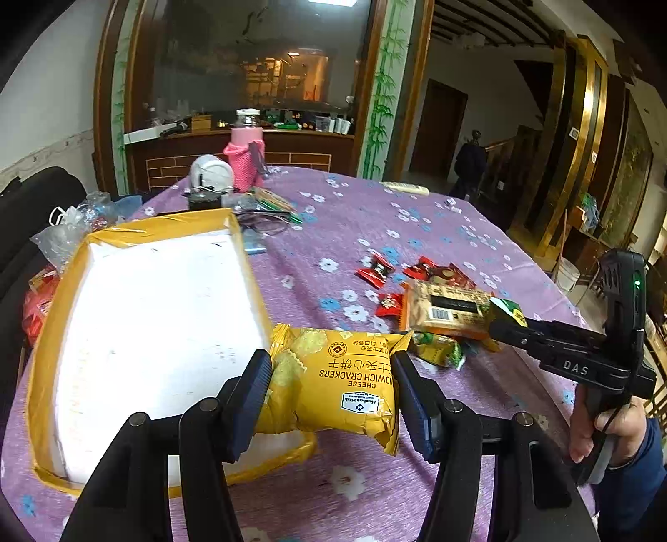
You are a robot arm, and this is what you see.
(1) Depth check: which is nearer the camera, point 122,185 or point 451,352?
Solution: point 451,352
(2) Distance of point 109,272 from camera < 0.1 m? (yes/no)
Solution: no
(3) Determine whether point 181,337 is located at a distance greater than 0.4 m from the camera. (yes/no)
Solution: no
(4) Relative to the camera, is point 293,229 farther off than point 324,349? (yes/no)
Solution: yes
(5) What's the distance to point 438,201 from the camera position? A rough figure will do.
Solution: 0.66 m
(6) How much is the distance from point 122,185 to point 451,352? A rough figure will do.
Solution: 1.78 m
